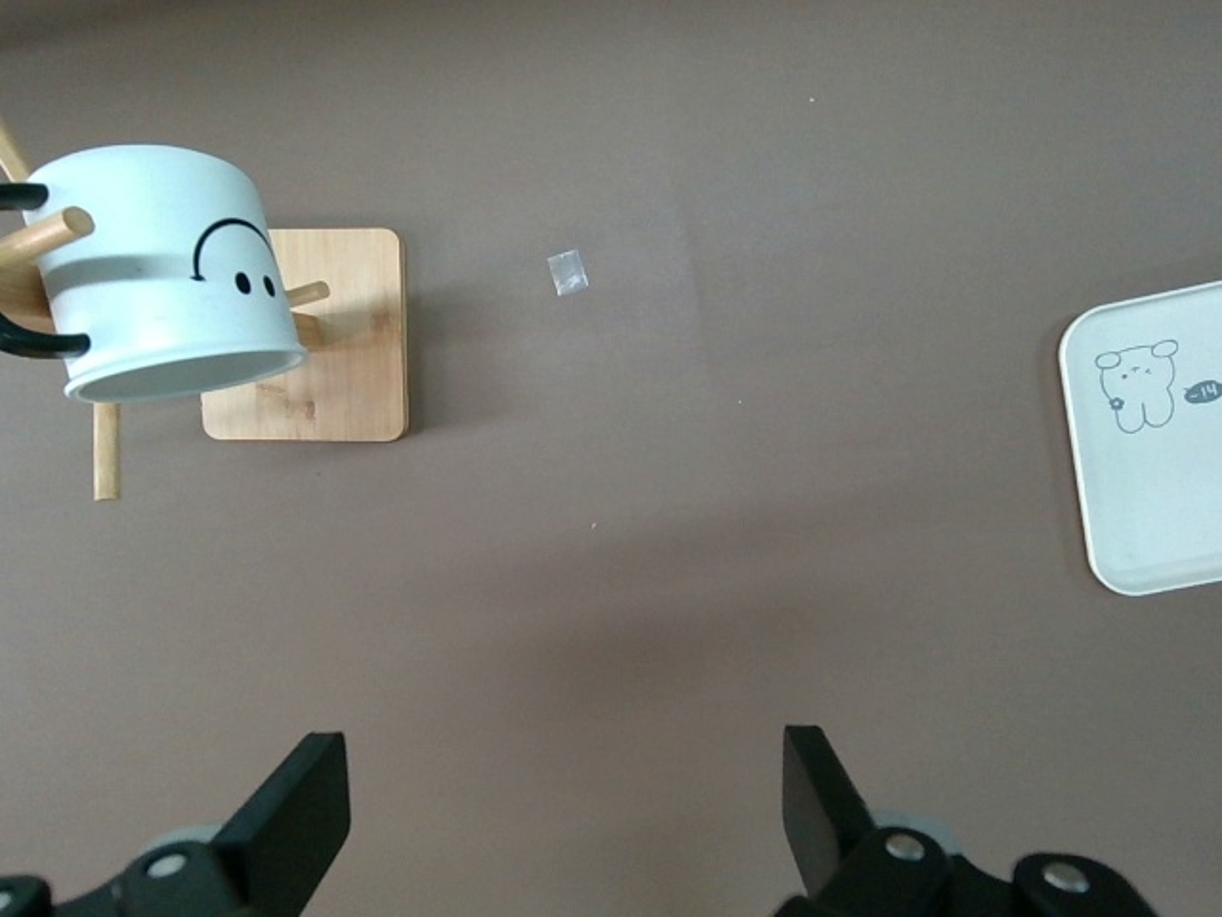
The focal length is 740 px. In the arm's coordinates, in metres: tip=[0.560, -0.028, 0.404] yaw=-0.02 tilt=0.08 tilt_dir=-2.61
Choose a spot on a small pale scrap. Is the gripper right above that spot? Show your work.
Small pale scrap: at (566, 266)
Going straight down, the gripper lands at: (638, 478)
Offset right in the picture ~ -0.052 m
Offset up in the picture ~ 0.162 m
Picture right, in the arm's axes = (cos(yaw), sin(yaw)) = (cos(-0.02), sin(-0.02)) = (1.000, -0.020)
Picture up, in the arm's axes = (-sin(yaw), cos(yaw)) = (0.020, 1.000)
Move = offset right * picture right + offset up * picture up = -0.052 * (1.000, -0.020) + 0.162 * (0.020, 1.000) = (-0.049, 0.163) m
Goal = tip + move = (0.560, -0.028) + (-0.049, 0.163) = (0.511, 0.135) m
Length of the move = sqrt((-0.049)**2 + 0.163**2) = 0.170 m
Lined up (within 0.02 m)? 0.170 >= 0.02, so no
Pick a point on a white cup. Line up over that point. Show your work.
White cup: at (172, 287)
Going straight down, the gripper lands at: (638, 478)
Offset right in the picture ~ -0.170 m
Offset up in the picture ~ 0.120 m
Picture right, in the arm's axes = (cos(yaw), sin(yaw)) = (cos(-0.02), sin(-0.02)) = (1.000, -0.020)
Picture up, in the arm's axes = (-sin(yaw), cos(yaw)) = (0.020, 1.000)
Move = offset right * picture right + offset up * picture up = -0.170 * (1.000, -0.020) + 0.120 * (0.020, 1.000) = (-0.168, 0.123) m
Goal = tip + move = (0.560, -0.028) + (-0.168, 0.123) = (0.392, 0.095) m
Length of the move = sqrt((-0.168)**2 + 0.123**2) = 0.208 m
Lined up already (within 0.02 m)? 0.208 >= 0.02, so no
